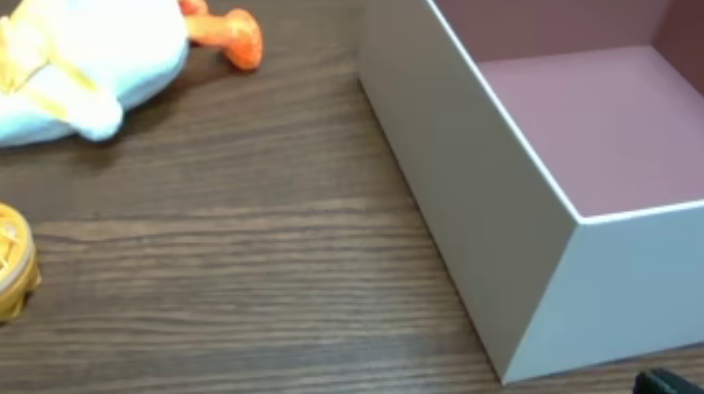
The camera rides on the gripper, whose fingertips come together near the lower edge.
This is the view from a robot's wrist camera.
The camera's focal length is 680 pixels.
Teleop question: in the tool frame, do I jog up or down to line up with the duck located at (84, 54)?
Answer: down
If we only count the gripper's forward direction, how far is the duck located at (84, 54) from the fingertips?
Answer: 22.1cm
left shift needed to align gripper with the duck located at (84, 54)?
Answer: yes
